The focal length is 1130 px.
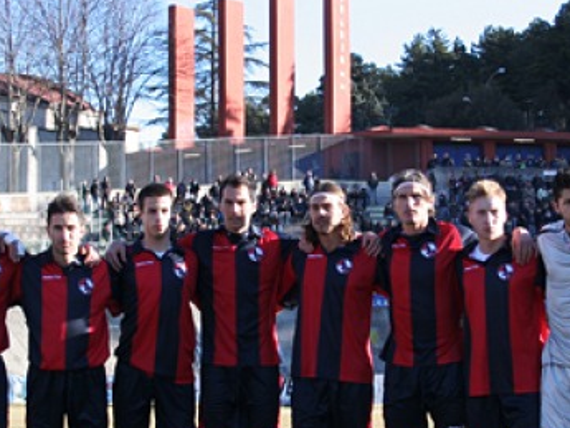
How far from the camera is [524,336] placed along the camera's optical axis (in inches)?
276

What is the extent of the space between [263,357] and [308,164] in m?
37.8

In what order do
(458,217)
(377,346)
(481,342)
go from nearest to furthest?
1. (481,342)
2. (377,346)
3. (458,217)

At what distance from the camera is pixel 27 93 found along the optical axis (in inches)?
1832

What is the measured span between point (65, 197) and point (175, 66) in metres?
41.0

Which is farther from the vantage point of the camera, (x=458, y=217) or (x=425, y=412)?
(x=458, y=217)

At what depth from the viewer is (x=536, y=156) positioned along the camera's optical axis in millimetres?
53442

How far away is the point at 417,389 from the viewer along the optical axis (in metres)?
7.13

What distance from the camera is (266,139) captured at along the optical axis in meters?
44.1

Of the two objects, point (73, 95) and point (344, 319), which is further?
point (73, 95)

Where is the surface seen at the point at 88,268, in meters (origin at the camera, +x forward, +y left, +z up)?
(7.40, 1.29, -0.36)

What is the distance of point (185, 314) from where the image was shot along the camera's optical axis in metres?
7.54

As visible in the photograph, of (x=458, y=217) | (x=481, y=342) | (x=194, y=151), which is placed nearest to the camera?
(x=481, y=342)

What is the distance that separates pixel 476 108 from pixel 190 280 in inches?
2452

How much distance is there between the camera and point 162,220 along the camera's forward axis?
24.3 feet

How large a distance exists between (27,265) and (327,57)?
42.6 metres

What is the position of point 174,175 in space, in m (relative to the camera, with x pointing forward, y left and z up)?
(42.24, 4.15, 1.42)

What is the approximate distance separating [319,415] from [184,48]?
138ft

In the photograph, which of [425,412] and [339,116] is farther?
[339,116]

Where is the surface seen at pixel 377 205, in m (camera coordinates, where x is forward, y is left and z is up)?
(38.53, -3.13, 0.28)

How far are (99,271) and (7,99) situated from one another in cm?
4346

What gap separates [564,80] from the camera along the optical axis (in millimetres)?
74569

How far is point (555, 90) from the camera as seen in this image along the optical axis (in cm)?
7429
